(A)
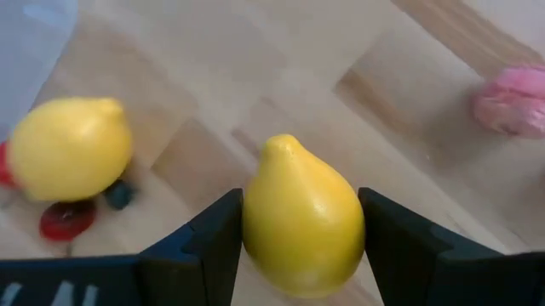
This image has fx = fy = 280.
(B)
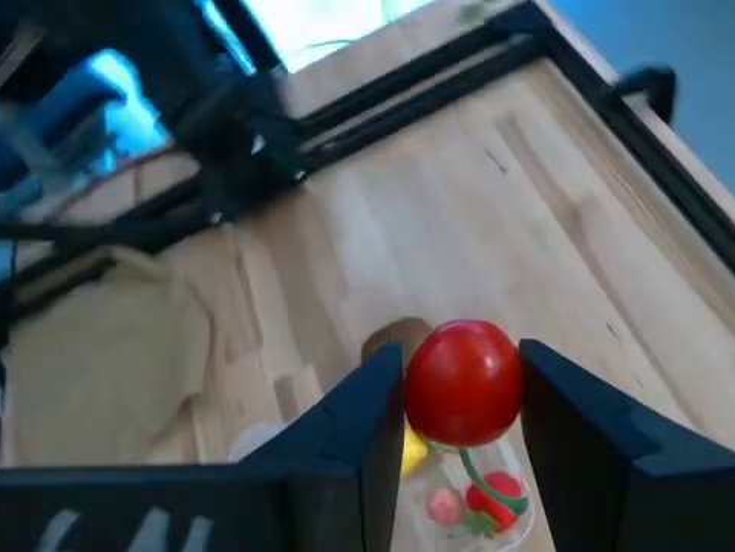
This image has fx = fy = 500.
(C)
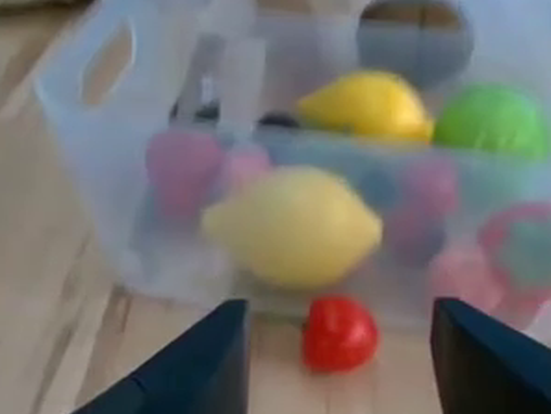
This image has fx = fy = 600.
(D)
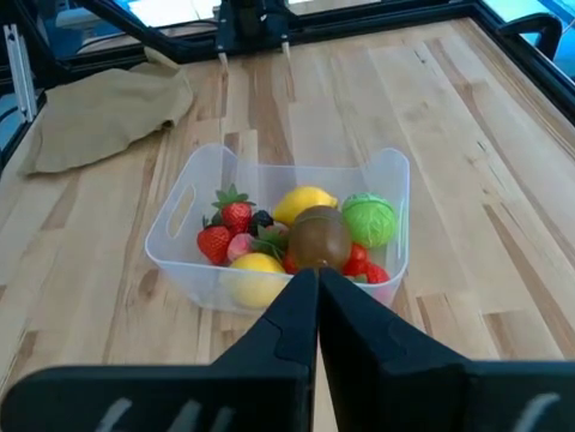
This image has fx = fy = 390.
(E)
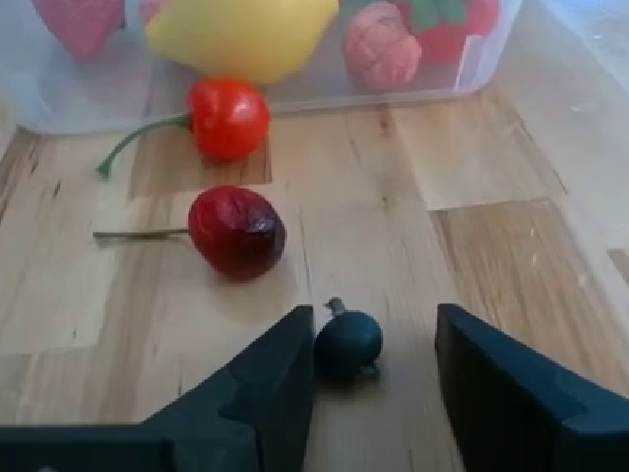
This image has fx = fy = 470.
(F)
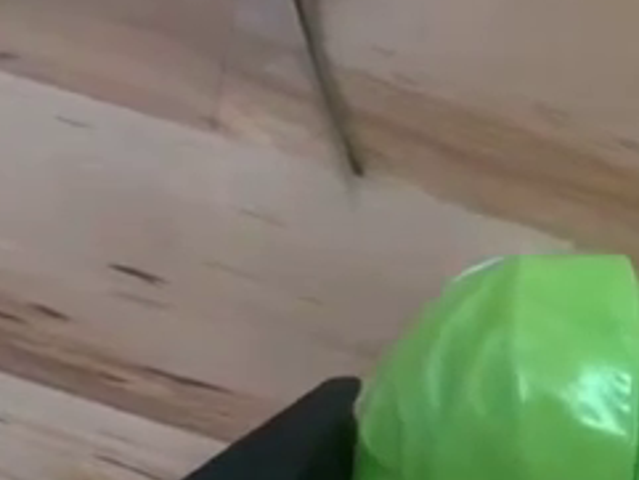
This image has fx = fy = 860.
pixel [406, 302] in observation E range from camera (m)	0.122
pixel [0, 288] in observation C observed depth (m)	0.225
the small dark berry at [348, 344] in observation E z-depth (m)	0.104
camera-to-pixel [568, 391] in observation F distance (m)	0.076
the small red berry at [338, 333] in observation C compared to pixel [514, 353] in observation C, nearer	pixel [514, 353] in observation C
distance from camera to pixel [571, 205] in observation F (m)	0.108
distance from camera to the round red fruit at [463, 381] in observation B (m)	0.092
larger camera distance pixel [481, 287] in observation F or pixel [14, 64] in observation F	pixel [14, 64] in observation F
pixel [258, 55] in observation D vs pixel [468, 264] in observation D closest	pixel [468, 264] in observation D
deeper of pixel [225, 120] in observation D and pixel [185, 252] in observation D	pixel [225, 120] in observation D
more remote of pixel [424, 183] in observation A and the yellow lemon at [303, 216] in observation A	pixel [424, 183] in observation A
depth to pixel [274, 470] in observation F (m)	0.081
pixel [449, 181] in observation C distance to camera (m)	0.167
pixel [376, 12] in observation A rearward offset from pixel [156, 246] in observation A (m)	0.057
